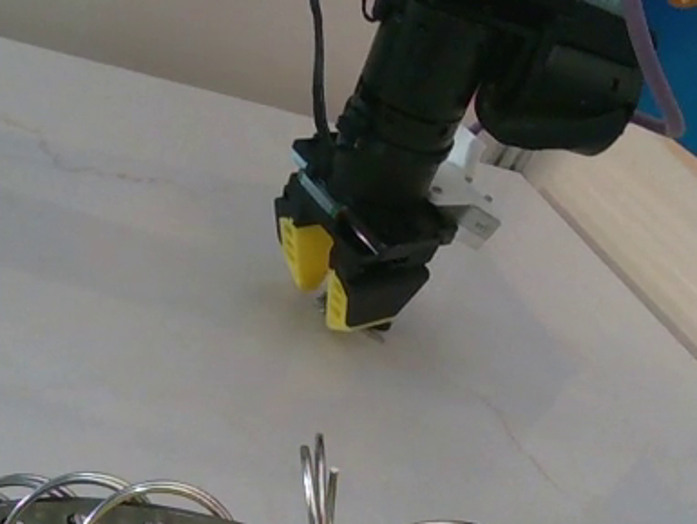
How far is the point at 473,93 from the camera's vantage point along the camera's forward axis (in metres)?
0.356

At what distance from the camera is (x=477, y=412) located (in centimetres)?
44.6

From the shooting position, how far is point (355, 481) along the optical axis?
0.352 m

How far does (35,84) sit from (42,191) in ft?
0.523

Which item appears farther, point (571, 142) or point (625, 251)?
point (625, 251)

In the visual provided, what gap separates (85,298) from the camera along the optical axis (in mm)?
381

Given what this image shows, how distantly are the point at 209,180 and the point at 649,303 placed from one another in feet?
1.564

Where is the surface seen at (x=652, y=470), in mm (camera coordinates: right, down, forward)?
(204, 140, 475)

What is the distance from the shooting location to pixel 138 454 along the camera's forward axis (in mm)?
310

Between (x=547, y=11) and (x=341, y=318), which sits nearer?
(x=547, y=11)

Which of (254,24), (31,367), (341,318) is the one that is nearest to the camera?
(31,367)

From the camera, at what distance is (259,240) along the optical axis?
19.98 inches

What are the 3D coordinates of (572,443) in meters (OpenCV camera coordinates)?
(0.147, 0.119, 0.462)

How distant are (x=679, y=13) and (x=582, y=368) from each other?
44.7 cm

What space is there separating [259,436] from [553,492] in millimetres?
181

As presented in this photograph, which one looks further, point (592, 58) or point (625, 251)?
point (625, 251)

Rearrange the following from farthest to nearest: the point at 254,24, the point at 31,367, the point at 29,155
the point at 254,24 > the point at 29,155 > the point at 31,367

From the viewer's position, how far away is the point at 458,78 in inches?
13.43

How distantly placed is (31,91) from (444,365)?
377 mm

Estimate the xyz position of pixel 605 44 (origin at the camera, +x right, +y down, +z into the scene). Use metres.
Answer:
(0.119, -0.100, 0.344)

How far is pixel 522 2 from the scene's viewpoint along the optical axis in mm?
326

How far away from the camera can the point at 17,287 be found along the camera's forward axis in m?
0.365

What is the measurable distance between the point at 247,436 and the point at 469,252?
13.61 inches
